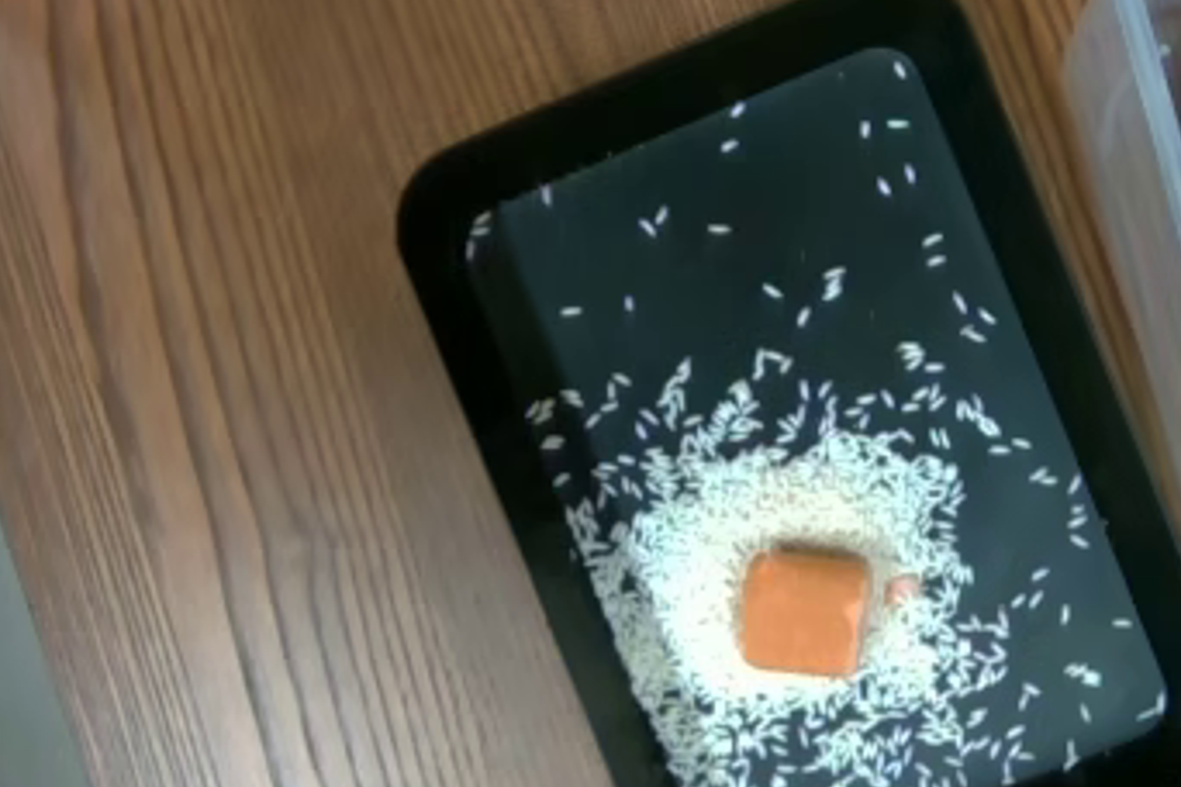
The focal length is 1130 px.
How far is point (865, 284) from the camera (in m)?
0.375
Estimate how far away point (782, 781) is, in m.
0.382
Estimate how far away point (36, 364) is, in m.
0.401
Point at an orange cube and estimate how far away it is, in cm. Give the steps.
Pixel: (806, 591)
Edges: (745, 607), (865, 619)
Size in the image = √((865 - 745)² + (619 - 607)²) = 121 px
True size ≈ 3.8 cm
Depth = focal length × true size / size in the image = 1130 × 3.8 / 121 = 35.5 cm
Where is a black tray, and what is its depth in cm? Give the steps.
Pixel: (882, 8)
Edges: (537, 582), (1097, 356)
Size in the image = √((1097 - 537)² + (582 - 356)²) = 604 px
True size ≈ 20.0 cm
Depth = focal length × true size / size in the image = 1130 × 20.0 / 604 = 37.4 cm
